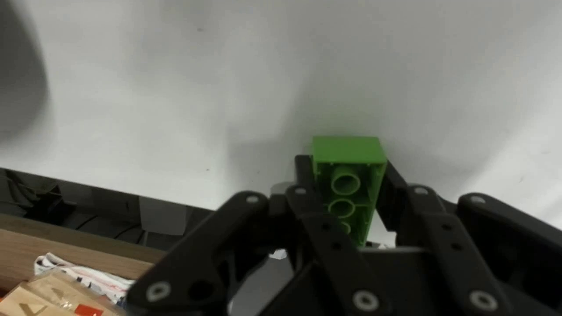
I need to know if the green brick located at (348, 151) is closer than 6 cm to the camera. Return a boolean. false
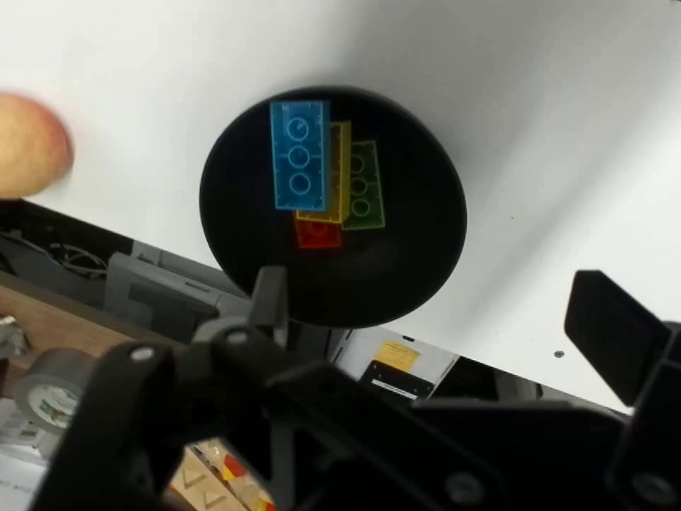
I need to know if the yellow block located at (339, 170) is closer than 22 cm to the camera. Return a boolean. false
